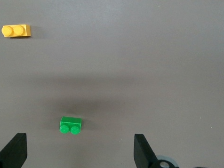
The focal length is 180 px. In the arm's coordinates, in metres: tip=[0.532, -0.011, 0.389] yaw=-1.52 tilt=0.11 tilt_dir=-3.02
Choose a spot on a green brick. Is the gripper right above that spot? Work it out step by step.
Green brick: at (70, 125)
Spot straight below the gripper: (88, 63)
Offset right in the image: about -0.056 m
Offset up in the image: about -0.181 m
Image right, in the arm's axes = (cos(yaw), sin(yaw)) = (cos(-1.52), sin(-1.52)) = (0.051, -0.999)
Image up, in the arm's axes = (-sin(yaw), cos(yaw)) = (0.999, 0.051)
Move = offset right * image right + offset up * image up = -0.056 * (0.051, -0.999) + (-0.181) * (0.999, 0.051) = (-0.184, 0.047) m
New position = tip + move = (0.532, -0.011) + (-0.184, 0.047) = (0.348, 0.036) m
Length of the move = sqrt((-0.184)^2 + 0.047^2) = 0.190 m
Lined up (within 0.02 m)? 0.190 >= 0.02, so no
